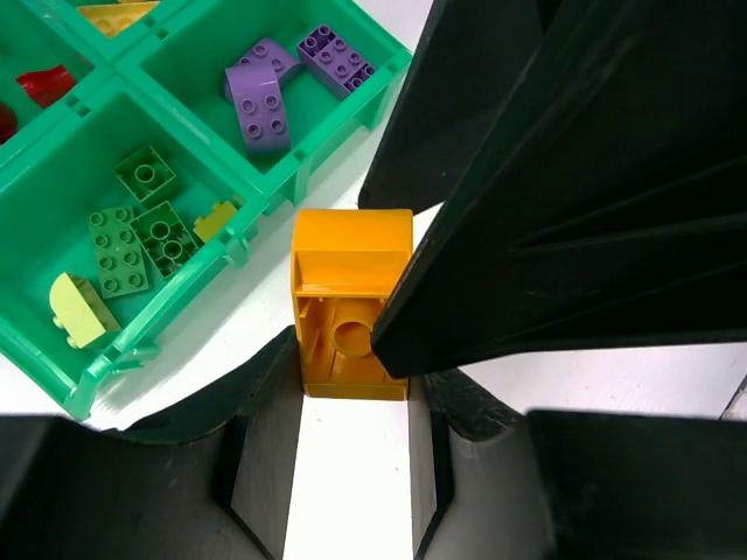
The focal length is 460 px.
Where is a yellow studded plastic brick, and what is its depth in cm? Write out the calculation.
Pixel: (82, 314)
Endpoints: (56, 280), (98, 341)
Apparent size = √((98 − 56)² + (341 − 280)²) = 74 px
Real size ≈ 4.8 cm
Distance from the camera = focal length × real size ÷ apparent size = 460 × 4.8 ÷ 74 = 29.8 cm
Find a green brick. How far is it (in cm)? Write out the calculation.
Pixel: (120, 263)
Endpoints: (109, 209), (126, 294)
Apparent size = √((126 − 109)² + (294 − 209)²) = 87 px
Real size ≈ 6.2 cm
Distance from the camera = focal length × real size ÷ apparent size = 460 × 6.2 ÷ 87 = 32.8 cm
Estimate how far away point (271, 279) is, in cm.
34.6
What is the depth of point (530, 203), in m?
0.065
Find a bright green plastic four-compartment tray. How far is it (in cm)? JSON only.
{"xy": [146, 90], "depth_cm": 26.5}
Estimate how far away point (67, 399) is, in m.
0.277
